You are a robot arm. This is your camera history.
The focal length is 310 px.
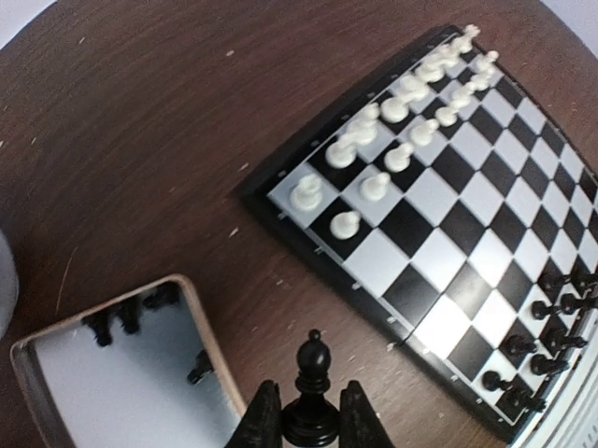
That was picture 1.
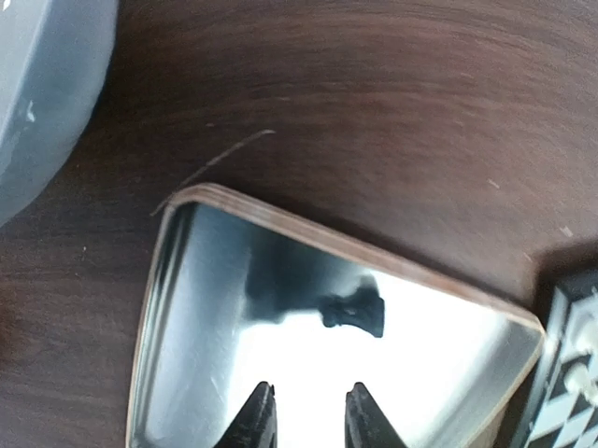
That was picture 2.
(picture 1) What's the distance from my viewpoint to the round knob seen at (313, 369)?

Approx. 7.9 centimetres

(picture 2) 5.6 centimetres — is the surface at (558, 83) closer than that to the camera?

Nope

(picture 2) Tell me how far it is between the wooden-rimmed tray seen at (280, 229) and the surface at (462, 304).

Approx. 8.3 centimetres

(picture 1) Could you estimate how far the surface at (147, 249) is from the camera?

Approx. 19.9 centimetres

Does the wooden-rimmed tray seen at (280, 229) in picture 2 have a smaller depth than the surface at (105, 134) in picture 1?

Yep

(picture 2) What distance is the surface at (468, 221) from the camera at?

Approx. 11.4 centimetres

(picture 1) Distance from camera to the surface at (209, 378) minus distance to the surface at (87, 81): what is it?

Approx. -3.8 centimetres

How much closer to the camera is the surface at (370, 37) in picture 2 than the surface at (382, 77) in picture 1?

12.8 centimetres

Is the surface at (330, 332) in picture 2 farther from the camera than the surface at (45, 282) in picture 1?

Nope

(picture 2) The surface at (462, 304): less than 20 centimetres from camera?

Yep

